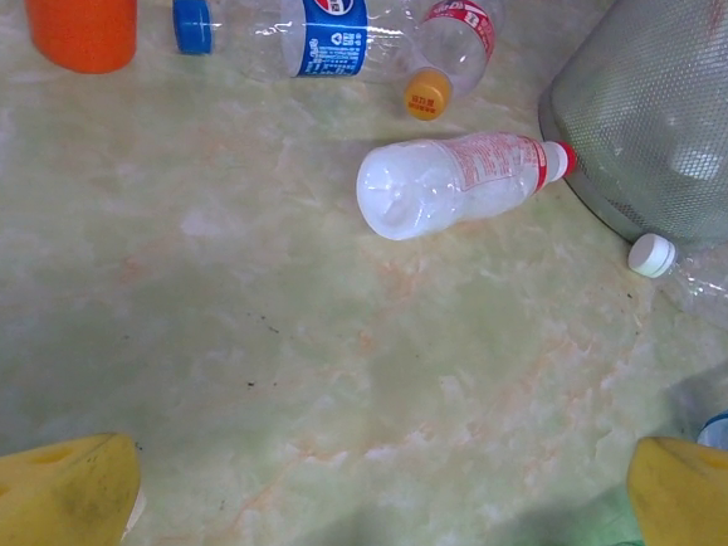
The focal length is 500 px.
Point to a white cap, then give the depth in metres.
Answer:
(653, 254), 0.374 metres

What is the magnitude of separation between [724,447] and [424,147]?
0.27m

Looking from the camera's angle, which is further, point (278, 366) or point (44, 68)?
point (44, 68)

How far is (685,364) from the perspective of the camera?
0.37m

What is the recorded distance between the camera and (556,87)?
43.3 cm

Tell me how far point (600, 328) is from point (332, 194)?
21.2 cm

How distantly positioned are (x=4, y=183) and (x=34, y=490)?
0.22 m

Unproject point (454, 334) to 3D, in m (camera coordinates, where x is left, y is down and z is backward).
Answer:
(-0.054, 0.036, -0.295)

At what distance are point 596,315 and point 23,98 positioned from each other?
0.38 meters

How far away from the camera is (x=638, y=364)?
1.138 ft

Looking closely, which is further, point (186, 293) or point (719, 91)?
point (719, 91)

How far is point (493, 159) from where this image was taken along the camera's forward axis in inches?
11.56

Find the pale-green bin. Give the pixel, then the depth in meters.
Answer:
[679, 100], 0.331 meters

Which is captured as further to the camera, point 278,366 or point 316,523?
point 278,366

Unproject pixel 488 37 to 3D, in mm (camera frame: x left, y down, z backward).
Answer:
(-92, -174, -361)

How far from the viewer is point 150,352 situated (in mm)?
224

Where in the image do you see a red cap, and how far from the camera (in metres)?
(571, 159), 0.388 metres

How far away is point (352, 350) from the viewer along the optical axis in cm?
26.3

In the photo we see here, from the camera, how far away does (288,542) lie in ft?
0.69

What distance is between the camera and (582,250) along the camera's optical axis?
38.0 centimetres
